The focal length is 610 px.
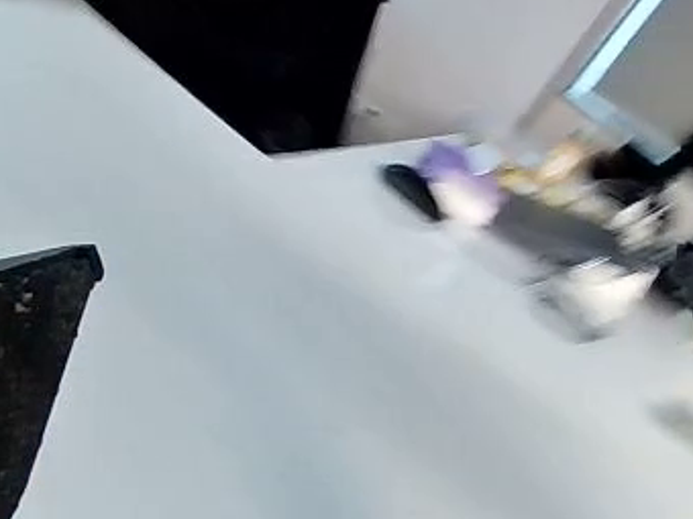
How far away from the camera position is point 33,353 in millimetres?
83

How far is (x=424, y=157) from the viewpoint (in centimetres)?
81.9

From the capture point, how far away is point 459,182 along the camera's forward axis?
30.76 inches

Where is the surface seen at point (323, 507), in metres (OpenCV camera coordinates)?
(-0.010, 0.114, 0.295)

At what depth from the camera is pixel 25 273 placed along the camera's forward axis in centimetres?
8.1

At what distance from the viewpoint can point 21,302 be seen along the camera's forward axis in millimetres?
79

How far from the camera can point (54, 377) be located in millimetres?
88

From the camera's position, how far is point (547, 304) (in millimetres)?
737

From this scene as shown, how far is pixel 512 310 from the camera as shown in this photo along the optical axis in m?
0.66

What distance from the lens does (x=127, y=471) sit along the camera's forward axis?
9.99 inches
